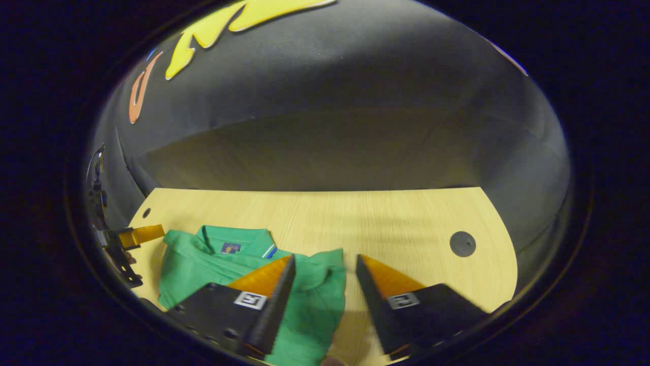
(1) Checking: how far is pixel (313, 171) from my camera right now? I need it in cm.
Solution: 26.6 cm
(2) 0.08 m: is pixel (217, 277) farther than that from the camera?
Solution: Yes
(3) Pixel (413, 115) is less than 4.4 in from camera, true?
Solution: No
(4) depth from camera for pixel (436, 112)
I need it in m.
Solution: 0.149 m
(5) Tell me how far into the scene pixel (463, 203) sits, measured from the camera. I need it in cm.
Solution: 24.2 cm
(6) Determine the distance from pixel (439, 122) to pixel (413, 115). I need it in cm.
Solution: 4.3 cm
